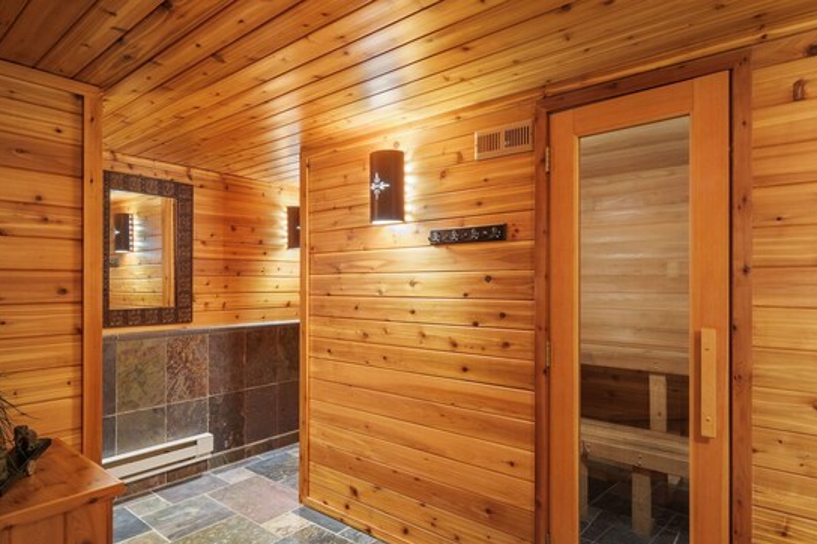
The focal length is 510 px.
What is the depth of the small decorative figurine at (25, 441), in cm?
164.9
